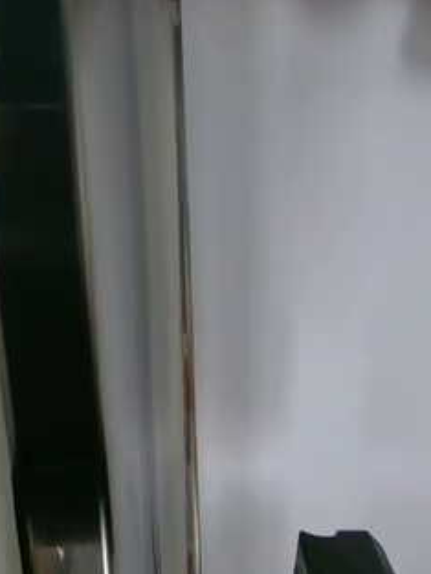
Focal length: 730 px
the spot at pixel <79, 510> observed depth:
0.09m
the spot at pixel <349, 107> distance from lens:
0.10m
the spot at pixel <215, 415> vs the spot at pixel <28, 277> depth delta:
0.05m
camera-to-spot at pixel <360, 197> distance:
0.11m
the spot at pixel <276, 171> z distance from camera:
0.10m
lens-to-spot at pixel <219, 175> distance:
0.10m
